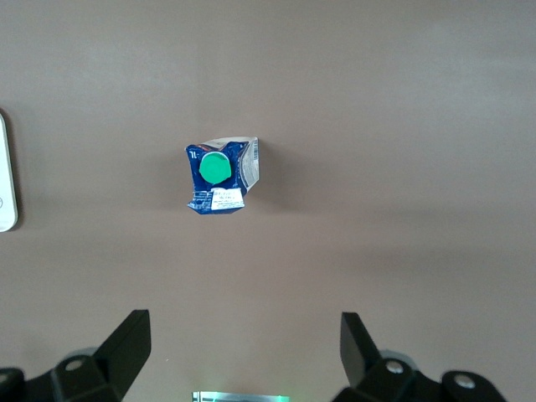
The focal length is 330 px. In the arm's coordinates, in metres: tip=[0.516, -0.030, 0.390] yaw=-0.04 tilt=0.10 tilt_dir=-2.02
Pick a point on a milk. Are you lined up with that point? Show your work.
Milk: at (221, 174)
Going straight down, the gripper lands at: (270, 190)
Error right in the picture ≈ -0.045 m
Error up in the picture ≈ 0.051 m
Picture right, in the arm's axes = (cos(yaw), sin(yaw)) = (cos(-0.04), sin(-0.04)) = (0.999, -0.040)
Picture up, in the arm's axes = (-sin(yaw), cos(yaw)) = (0.040, 0.999)
Move = error right · picture right + error up · picture up = -0.045 · (0.999, -0.040) + 0.051 · (0.040, 0.999) = (-0.043, 0.053) m
Target = tip + move = (0.516, -0.030) + (-0.043, 0.053) = (0.473, 0.023) m
Distance to move = √((-0.043)² + 0.053²) = 0.068 m
Lined up (within 0.02 m)? 0.068 ≥ 0.02, so no
